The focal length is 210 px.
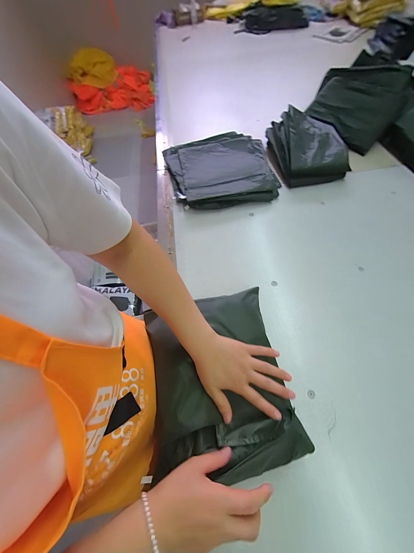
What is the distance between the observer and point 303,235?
1.922 feet

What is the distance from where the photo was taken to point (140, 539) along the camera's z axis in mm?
211

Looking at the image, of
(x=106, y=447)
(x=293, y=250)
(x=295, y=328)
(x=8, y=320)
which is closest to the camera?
(x=8, y=320)

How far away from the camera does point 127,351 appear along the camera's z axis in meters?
0.345

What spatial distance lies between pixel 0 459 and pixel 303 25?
256.0 cm

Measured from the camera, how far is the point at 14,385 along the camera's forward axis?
0.146 m

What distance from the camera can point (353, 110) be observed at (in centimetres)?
81.5

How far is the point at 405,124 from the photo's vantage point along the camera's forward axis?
742 mm

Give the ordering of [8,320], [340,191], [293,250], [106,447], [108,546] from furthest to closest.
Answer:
[340,191] → [293,250] → [106,447] → [108,546] → [8,320]

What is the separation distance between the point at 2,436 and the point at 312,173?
836 millimetres

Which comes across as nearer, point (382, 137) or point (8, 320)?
point (8, 320)

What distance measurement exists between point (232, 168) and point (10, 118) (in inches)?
26.79

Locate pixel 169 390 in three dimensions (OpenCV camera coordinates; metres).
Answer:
(-0.058, 0.181, 0.333)

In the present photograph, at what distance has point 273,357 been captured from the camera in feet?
1.169

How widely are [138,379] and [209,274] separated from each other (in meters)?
0.304

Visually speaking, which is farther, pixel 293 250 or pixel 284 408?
pixel 293 250

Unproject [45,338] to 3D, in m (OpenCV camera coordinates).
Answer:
(-0.116, 0.045, 0.159)

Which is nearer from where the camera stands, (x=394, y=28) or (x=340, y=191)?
(x=340, y=191)

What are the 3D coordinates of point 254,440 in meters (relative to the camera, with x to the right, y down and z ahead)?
(0.070, 0.238, 0.295)

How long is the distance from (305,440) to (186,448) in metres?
0.187

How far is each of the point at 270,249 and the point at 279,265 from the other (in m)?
0.053

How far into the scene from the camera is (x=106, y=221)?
23.4 centimetres

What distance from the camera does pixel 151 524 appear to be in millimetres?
214
